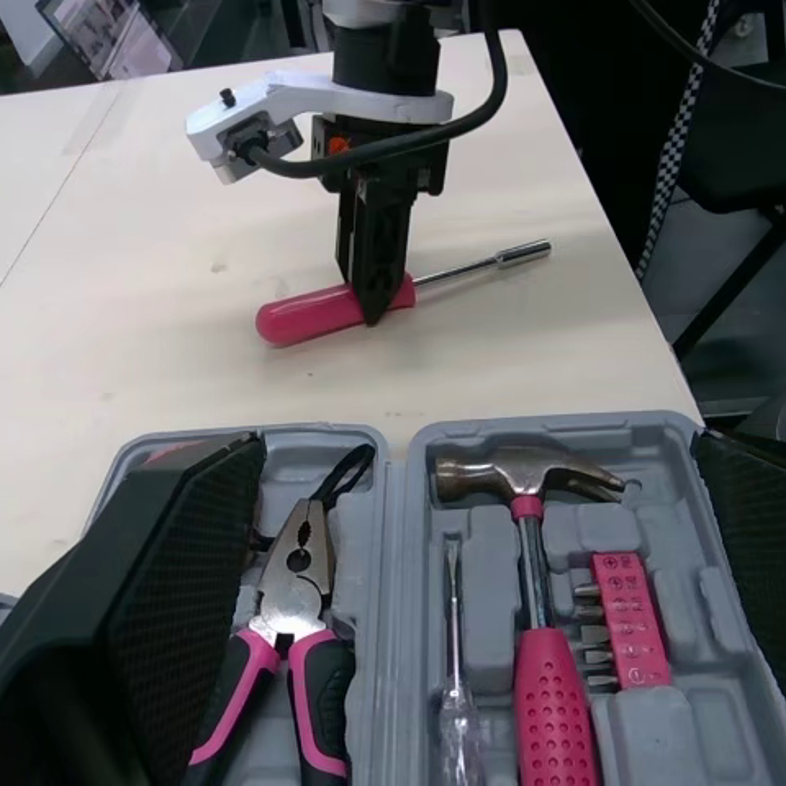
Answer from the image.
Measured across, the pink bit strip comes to 17 millimeters.
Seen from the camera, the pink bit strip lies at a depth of 211 millimeters.
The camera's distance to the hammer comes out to 247 millimeters.
